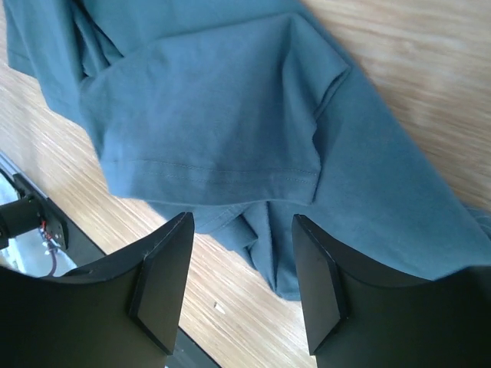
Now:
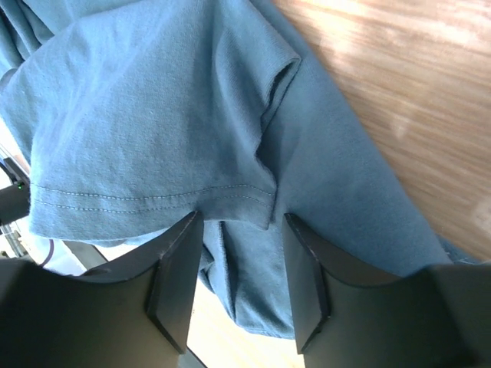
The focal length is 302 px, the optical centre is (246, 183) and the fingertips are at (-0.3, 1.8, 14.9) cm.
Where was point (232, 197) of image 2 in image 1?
[282, 179]
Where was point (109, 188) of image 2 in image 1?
[199, 160]
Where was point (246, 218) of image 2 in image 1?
[292, 197]
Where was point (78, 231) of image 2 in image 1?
[170, 194]
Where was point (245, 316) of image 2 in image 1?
[285, 283]
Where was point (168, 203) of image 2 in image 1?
[240, 178]
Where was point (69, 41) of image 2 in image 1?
[150, 55]
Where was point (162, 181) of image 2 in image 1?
[238, 158]
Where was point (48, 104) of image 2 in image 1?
[124, 105]
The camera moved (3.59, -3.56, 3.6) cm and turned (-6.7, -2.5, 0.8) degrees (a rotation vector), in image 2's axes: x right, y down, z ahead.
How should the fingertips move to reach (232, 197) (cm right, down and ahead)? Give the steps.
Same point in image 1: (282, 179)
Lens distortion: small
Corrected for the turn = (282, 179) rotated by (6.7, 2.5, -0.8) degrees = (296, 143)
Parallax in x = 296 - 232 = 64 px
Pixels from centre = 296 - 246 = 50 px
Depth = (focal length · move right - pixels from centre · move ahead) / parallax = (302 · 3.59 - 50 · 3.6) / 64 = (1084.18 - 180) / 64 = 904.18 / 64 = 14.1 cm
Right of the camera = (x - centre x) · depth / focal length = (232 - 246) · 14.1 / 302 = -0.7 cm
Down from the camera = (y - centre y) · depth / focal length = (197 - 183) · 14.1 / 302 = 0.7 cm
From the fingertips = (right, down, depth) - fingertips = (-0.7, 0.7, 14.1) - (-0.3, 1.8, 14.9) = (-0.4, -1.1, -0.8) cm
Would the fingertips close on that exact spot? maybe
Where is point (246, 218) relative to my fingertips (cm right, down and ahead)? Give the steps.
Same point in image 1: (292, 197)
Lens distortion: small
Corrected for the turn = (292, 197) rotated by (6.7, 2.5, -0.8) degrees = (306, 161)
Parallax in x = 306 - 246 = 60 px
Pixels from centre = 306 - 246 = 60 px
Depth = (focal length · move right - pixels from centre · move ahead) / parallax = (302 · 3.59 - 60 · 3.6) / 60 = (1084.18 - 216) / 60 = 868.18 / 60 = 14.5 cm
Right of the camera = (x - centre x) · depth / focal length = (246 - 246) · 14.5 / 302 = 0.0 cm
Down from the camera = (y - centre y) · depth / focal length = (218 - 183) · 14.5 / 302 = 1.7 cm
From the fingertips = (right, down, depth) - fingertips = (0.0, 1.7, 14.5) - (-0.3, 1.8, 14.9) = (0.3, -0.1, -0.4) cm
Would the fingertips close on that exact spot? yes
